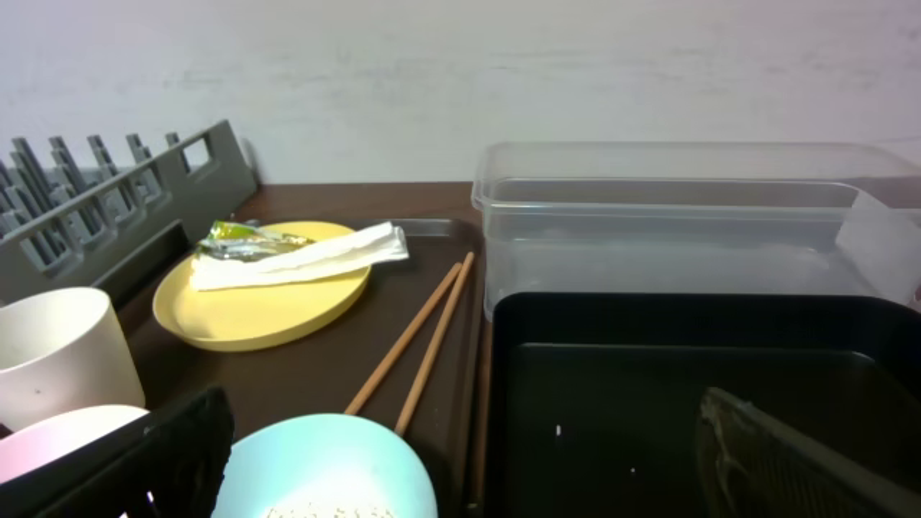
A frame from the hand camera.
<question>Should someone push the cup at pixel column 68, row 371 rightward, as the camera sees it, to bring it within the gripper's reach?</question>
<answer>yes</answer>
<question>If a grasp were aimed at the exact centre of this view, on which side of the gripper would the grey dish rack at pixel column 97, row 222 be, left or right?</question>
<answer>left</answer>
